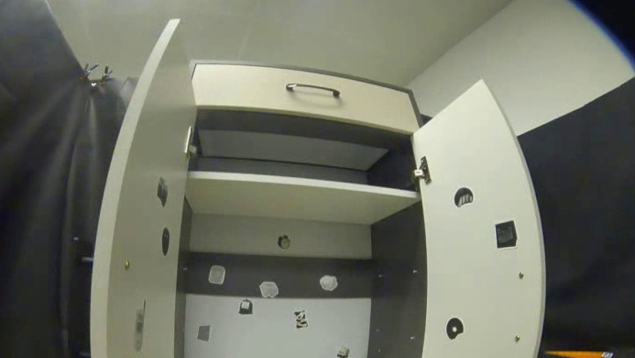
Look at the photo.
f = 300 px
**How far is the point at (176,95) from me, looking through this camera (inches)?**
14.3 in

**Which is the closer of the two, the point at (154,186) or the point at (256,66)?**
the point at (154,186)

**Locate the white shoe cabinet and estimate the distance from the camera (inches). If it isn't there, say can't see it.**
(299,200), 24.0 in

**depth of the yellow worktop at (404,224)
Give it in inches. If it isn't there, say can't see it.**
can't see it

